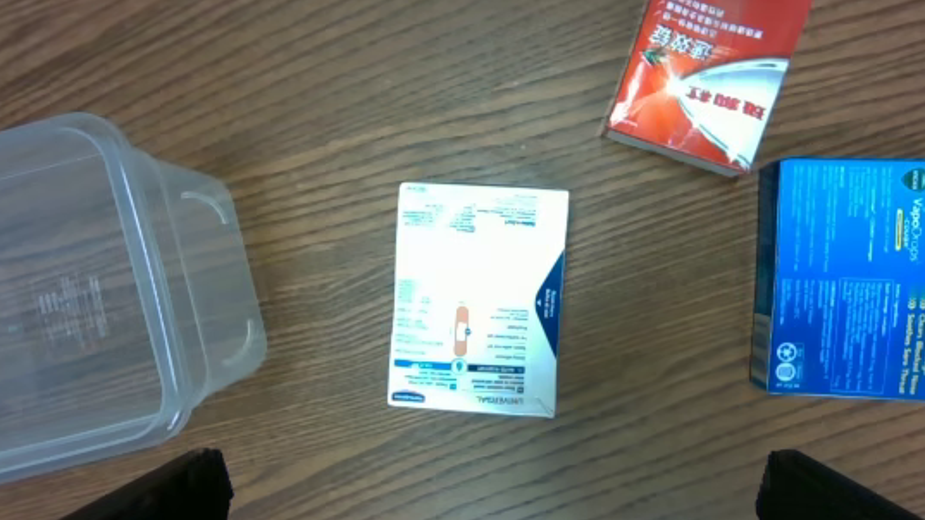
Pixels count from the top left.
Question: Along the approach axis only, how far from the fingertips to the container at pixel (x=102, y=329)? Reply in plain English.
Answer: 206 mm.

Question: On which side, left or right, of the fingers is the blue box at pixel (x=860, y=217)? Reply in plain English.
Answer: Right, I think.

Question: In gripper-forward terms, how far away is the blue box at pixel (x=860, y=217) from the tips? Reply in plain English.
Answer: Something like 174 mm.

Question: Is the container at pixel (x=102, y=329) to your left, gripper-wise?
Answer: yes

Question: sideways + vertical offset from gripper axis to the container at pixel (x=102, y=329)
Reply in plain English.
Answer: Go 224 mm left and 90 mm down.

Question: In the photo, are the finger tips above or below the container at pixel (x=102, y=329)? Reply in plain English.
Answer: In the photo, the finger tips are below the container at pixel (x=102, y=329).

